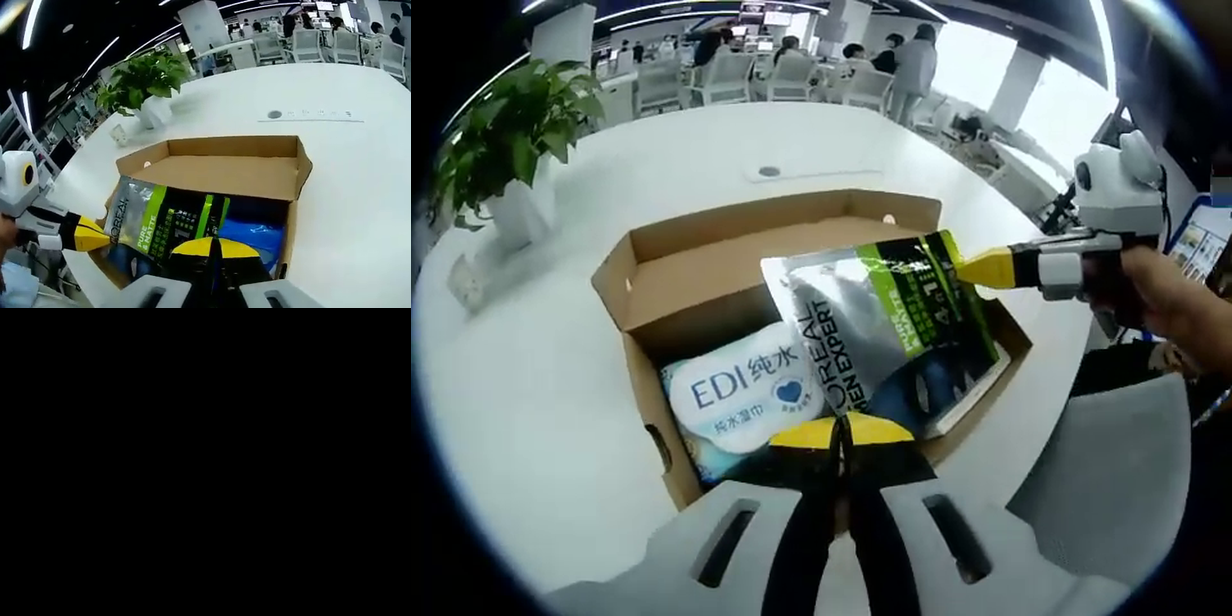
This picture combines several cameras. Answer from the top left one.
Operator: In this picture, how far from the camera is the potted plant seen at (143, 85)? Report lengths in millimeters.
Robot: Somewhere near 516 millimeters.
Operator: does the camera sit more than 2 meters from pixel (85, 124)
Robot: yes
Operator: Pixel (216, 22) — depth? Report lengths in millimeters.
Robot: Approximately 4034 millimeters.
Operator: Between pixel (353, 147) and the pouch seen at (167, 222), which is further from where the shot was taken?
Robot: Pixel (353, 147) is further.
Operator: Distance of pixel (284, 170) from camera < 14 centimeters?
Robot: no
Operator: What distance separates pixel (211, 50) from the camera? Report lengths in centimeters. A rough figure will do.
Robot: Roughly 317 centimeters from the viewpoint.
